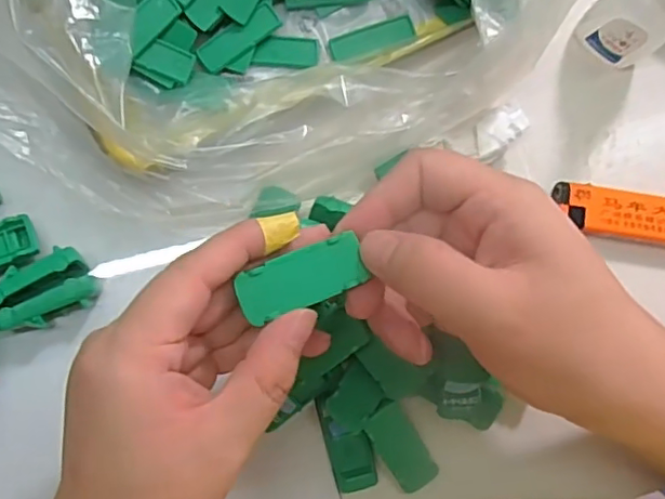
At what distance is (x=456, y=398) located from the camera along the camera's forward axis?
28.0 centimetres

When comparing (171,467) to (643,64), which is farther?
(643,64)

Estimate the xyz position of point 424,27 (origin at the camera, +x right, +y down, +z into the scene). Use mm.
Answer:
(44, -108, 313)

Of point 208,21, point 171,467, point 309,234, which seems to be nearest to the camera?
point 171,467

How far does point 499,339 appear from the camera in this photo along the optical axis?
0.665ft

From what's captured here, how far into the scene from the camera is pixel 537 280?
0.661 feet

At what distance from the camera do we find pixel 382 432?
10.96 inches

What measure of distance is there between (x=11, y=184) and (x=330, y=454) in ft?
0.63

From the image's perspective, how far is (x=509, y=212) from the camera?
0.692 ft

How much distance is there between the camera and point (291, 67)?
30.4 centimetres

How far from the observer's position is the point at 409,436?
0.28 m

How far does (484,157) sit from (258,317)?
0.15 m

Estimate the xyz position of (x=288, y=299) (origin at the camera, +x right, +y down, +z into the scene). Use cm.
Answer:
(-1.5, 1.7, 21.6)

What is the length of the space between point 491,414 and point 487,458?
0.03 meters

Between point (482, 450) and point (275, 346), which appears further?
point (482, 450)

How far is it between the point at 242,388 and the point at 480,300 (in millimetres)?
81

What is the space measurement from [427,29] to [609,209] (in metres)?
0.12

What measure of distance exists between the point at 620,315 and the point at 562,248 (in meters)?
0.03

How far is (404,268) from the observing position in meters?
0.20

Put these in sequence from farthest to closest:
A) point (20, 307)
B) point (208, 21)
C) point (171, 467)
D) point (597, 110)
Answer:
point (597, 110) → point (208, 21) → point (20, 307) → point (171, 467)

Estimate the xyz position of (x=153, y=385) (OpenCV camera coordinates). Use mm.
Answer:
(-54, 41, 186)

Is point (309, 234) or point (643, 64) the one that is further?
point (643, 64)

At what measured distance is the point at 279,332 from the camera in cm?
21.0
